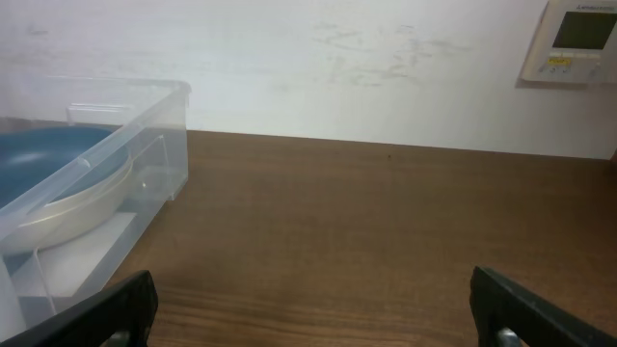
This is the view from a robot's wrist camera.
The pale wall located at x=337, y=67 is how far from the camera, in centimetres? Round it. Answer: 55
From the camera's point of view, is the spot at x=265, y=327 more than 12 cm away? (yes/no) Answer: Yes.
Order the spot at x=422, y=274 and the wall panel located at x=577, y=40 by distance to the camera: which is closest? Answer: spot at x=422, y=274
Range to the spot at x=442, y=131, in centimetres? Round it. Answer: 59
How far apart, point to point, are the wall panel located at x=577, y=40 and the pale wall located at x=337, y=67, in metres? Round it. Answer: 0.37
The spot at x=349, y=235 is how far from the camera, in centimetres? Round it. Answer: 38
